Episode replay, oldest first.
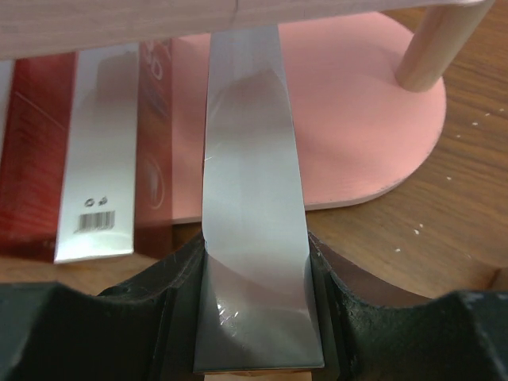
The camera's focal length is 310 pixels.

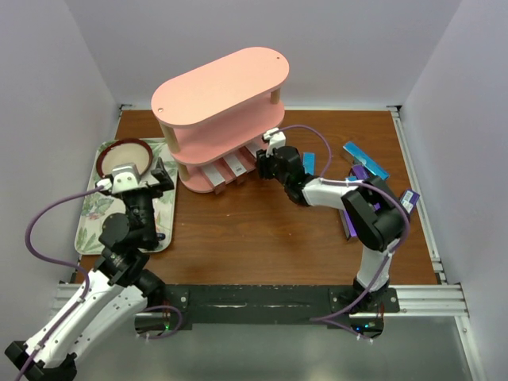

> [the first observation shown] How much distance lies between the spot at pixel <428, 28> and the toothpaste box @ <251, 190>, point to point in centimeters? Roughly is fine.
approx. 16 centimeters
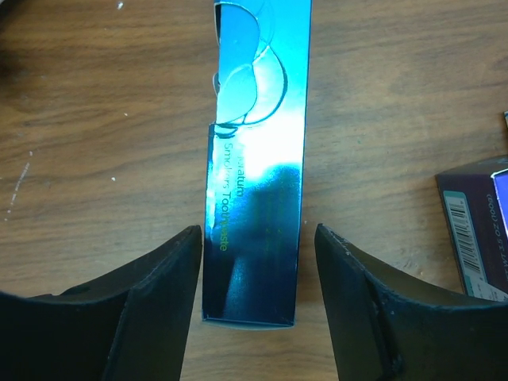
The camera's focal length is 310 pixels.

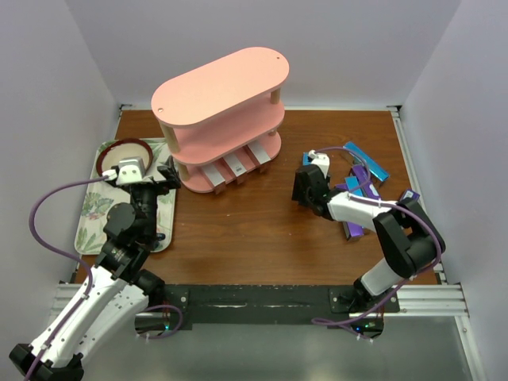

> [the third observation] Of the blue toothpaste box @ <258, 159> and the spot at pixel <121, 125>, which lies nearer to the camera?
the blue toothpaste box @ <258, 159>
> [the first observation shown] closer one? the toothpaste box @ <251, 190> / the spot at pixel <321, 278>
the spot at pixel <321, 278>
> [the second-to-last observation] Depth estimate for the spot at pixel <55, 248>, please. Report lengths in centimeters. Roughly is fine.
approx. 18 centimeters
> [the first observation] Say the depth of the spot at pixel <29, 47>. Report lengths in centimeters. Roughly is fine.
approx. 7 centimeters
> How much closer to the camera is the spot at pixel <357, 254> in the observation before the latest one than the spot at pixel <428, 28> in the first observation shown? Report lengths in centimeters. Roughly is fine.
8 centimeters
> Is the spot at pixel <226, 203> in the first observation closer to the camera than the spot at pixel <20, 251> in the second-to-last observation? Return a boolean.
true
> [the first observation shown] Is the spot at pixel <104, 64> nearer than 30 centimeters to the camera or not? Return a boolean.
true
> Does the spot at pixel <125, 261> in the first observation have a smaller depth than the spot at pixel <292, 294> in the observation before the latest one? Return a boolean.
false
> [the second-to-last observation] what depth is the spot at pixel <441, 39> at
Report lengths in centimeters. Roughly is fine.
approx. 16 centimeters
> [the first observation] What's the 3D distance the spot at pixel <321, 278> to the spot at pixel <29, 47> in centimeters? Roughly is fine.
approx. 10 centimeters
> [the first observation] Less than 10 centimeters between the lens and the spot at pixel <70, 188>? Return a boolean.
false
